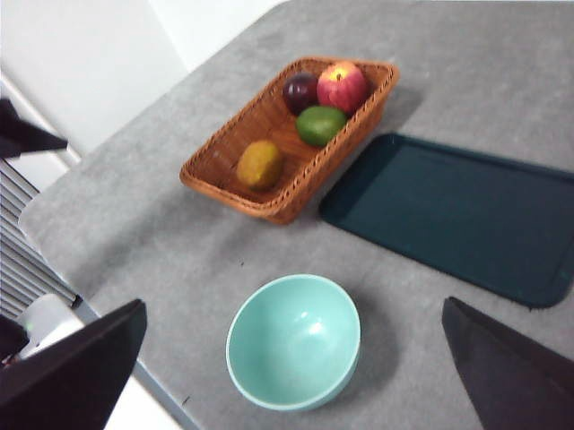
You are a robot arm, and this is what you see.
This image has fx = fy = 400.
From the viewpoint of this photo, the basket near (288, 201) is 449 mm away.
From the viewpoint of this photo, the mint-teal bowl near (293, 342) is 394 mm away.
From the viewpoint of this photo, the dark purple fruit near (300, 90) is 579 mm away.
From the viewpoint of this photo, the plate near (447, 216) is 436 mm away.
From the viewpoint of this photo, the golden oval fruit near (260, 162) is 513 mm away.
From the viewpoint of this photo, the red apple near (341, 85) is 535 mm away.
